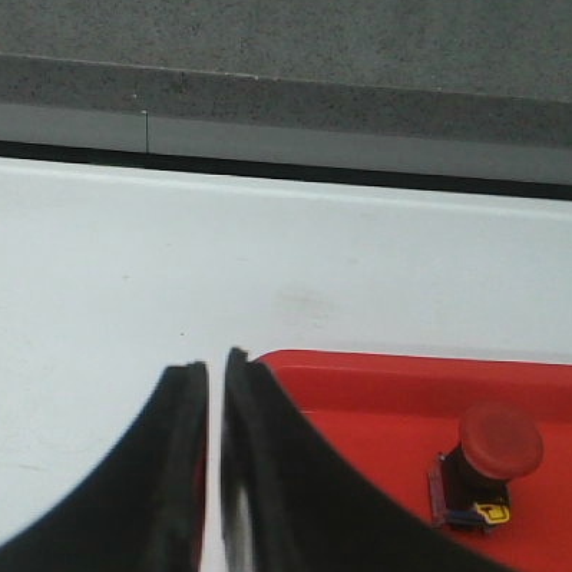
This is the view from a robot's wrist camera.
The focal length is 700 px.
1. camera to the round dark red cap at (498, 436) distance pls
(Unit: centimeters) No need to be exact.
33 cm.
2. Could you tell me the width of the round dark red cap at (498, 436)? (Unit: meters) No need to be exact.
0.04 m.
